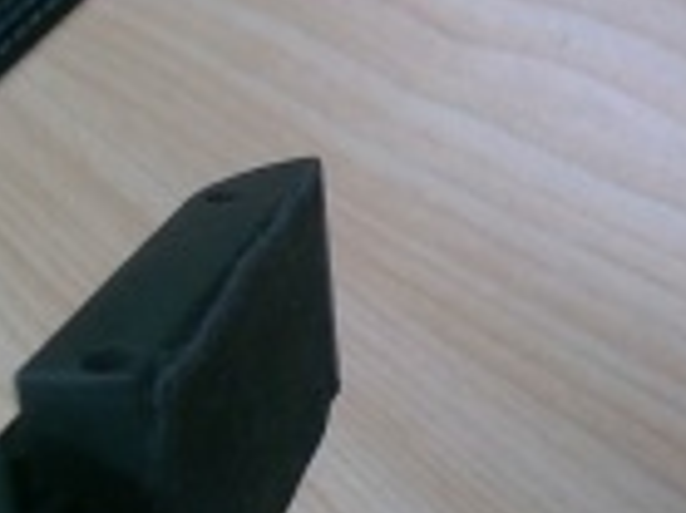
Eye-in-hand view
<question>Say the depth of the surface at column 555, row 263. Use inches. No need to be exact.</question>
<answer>8 inches</answer>
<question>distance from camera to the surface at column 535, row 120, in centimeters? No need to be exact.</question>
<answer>22 centimeters</answer>
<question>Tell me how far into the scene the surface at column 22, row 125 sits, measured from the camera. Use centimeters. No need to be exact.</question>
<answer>26 centimeters</answer>
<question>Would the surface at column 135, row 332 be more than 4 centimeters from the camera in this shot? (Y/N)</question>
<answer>Y</answer>
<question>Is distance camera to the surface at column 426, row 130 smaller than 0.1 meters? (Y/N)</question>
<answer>N</answer>
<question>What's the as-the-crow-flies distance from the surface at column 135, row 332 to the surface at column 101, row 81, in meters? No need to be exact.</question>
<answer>0.20 meters</answer>
